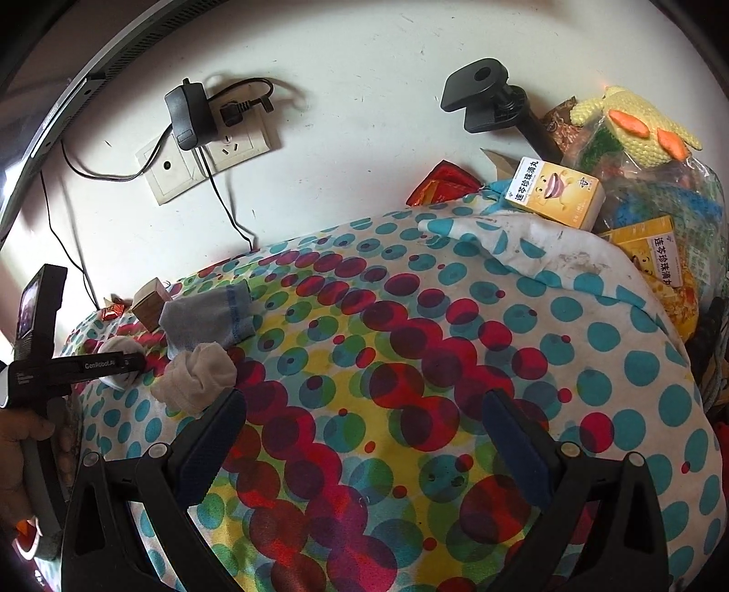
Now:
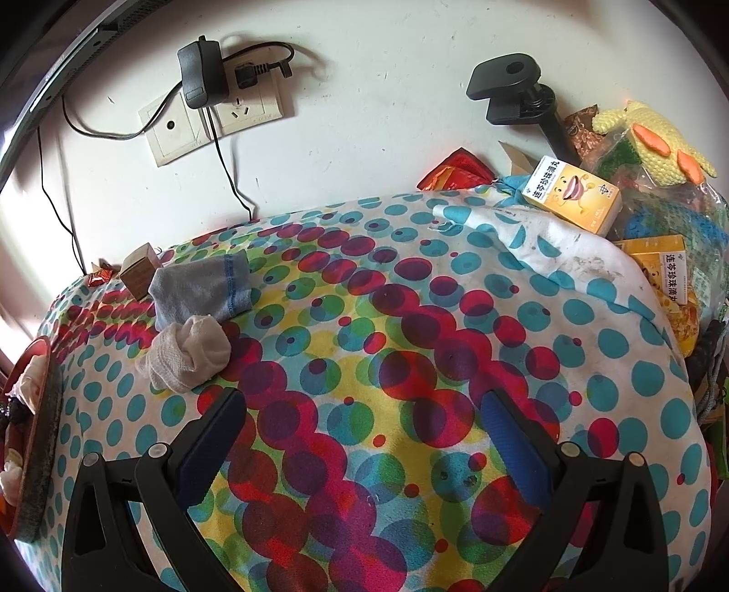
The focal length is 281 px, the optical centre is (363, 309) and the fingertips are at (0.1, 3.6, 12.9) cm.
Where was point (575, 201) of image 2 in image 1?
[556, 199]
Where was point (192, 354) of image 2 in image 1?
[201, 378]
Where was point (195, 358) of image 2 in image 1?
[203, 381]
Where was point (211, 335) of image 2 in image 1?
[217, 360]
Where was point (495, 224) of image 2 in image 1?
[477, 232]
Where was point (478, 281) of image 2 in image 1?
[463, 290]
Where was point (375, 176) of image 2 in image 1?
[364, 197]
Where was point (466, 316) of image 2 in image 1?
[452, 325]
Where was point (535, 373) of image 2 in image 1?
[522, 374]
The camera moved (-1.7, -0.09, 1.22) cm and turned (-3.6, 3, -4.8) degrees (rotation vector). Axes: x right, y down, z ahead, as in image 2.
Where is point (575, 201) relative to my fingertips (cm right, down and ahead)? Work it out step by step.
Same point in image 1: (556, 199)
Lens distortion: too large to triangulate
Depth by eye ≈ 17.3 cm
Right of the camera ≈ 17.8 cm
Down from the camera ≈ -9.0 cm
From the fingertips = (right, down, depth) - fingertips = (17.8, -9.0, 17.3) - (0.1, 3.6, 12.9) = (17.7, -12.6, 4.4) cm
Between the fingers? no
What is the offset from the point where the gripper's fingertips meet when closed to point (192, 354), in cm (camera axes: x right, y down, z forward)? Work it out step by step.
Same point in image 1: (201, 378)
Lens distortion: too large to triangulate
Depth by eye ≈ 14.6 cm
Right of the camera ≈ -10.4 cm
Down from the camera ≈ 2.7 cm
From the fingertips = (right, down, depth) - fingertips = (-10.4, 2.7, 14.6) - (0.1, 3.6, 12.9) = (-10.5, -0.9, 1.7) cm
Between the fingers? no
